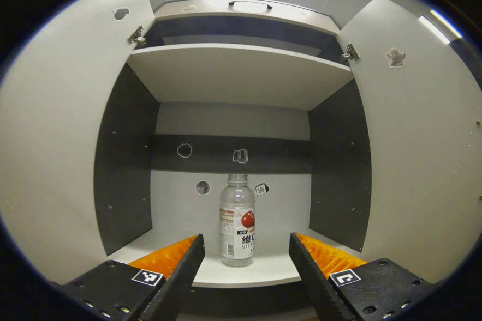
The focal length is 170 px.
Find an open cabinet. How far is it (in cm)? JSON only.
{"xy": [238, 74], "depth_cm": 33.7}
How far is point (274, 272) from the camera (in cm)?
23.6
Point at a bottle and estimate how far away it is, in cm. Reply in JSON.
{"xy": [237, 221], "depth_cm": 25.8}
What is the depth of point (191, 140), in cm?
46.5
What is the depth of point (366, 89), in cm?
25.2
